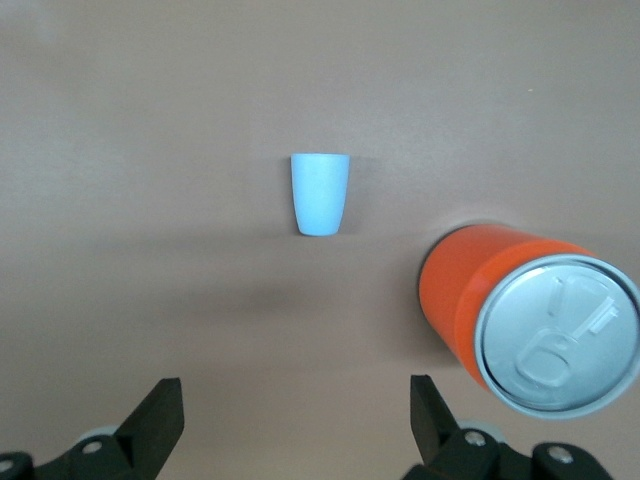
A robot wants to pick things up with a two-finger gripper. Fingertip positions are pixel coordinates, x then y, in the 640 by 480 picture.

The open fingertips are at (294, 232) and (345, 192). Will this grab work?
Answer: No

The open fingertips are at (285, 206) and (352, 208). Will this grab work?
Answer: Yes

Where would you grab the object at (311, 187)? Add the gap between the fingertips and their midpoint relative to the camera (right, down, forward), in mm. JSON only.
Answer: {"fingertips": [[289, 196], [351, 192]], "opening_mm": 81, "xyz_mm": [-3, -61, 507]}

